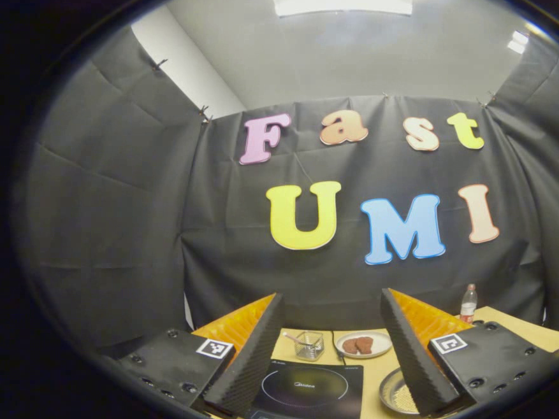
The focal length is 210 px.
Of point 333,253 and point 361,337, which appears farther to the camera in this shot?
point 333,253

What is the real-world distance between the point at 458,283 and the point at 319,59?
9.164 feet

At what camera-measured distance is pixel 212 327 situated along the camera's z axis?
96 mm

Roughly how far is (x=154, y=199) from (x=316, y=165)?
874 mm

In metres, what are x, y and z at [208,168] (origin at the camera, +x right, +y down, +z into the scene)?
(-0.455, -0.283, 1.211)

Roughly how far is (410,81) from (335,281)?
8.953ft

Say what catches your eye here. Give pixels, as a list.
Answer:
- black induction cooktop (306, 390)
- small wire basket (308, 345)
- shallow metal pan (396, 393)

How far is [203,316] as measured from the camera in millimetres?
984

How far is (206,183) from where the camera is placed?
1.164 meters

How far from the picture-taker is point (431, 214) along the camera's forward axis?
713 millimetres

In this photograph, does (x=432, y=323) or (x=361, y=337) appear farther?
(x=361, y=337)

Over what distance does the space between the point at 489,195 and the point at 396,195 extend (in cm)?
51.7

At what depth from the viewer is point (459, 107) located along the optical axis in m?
0.744

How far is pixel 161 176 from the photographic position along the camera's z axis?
0.994 m

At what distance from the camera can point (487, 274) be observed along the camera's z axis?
19.89 inches

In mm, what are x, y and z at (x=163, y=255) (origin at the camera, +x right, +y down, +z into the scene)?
(-619, 266, 917)

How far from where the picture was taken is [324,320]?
79.7 cm

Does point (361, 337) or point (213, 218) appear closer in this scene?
point (361, 337)
